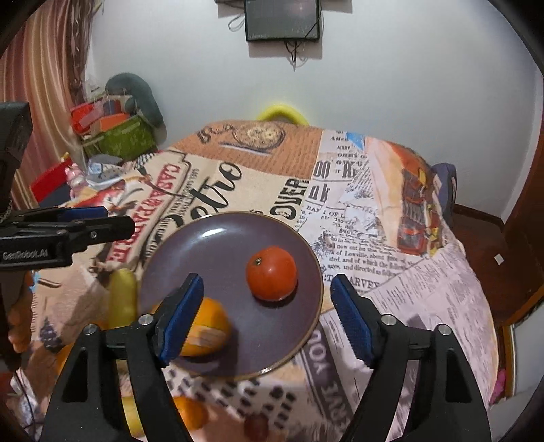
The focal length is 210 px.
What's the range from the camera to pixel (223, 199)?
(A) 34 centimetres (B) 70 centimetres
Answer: (A)
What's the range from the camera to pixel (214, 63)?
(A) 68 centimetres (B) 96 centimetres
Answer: (B)
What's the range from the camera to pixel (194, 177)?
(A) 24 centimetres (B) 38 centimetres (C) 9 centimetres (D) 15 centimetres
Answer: (B)
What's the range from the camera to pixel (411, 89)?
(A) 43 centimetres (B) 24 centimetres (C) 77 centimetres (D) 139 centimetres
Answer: (C)
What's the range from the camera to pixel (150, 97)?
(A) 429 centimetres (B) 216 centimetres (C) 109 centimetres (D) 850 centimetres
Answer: (C)
